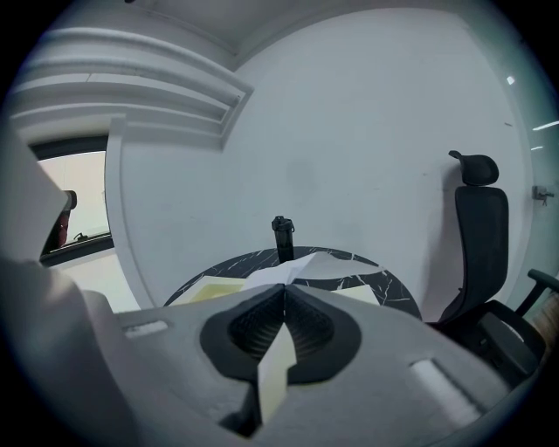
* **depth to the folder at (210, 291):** 37.2 centimeters
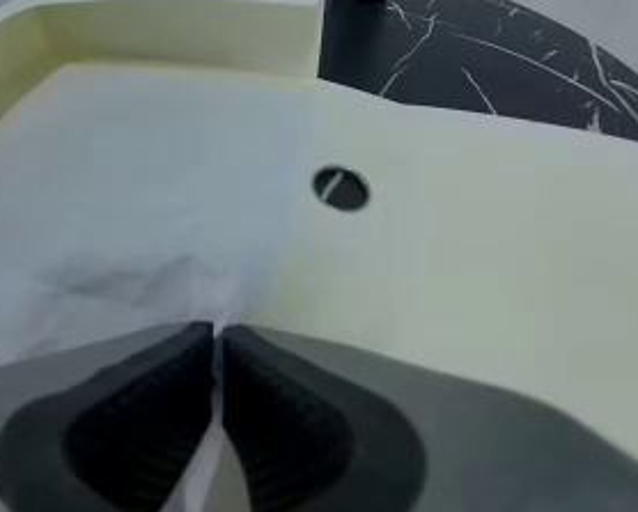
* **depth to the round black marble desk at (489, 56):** 28.8 centimeters
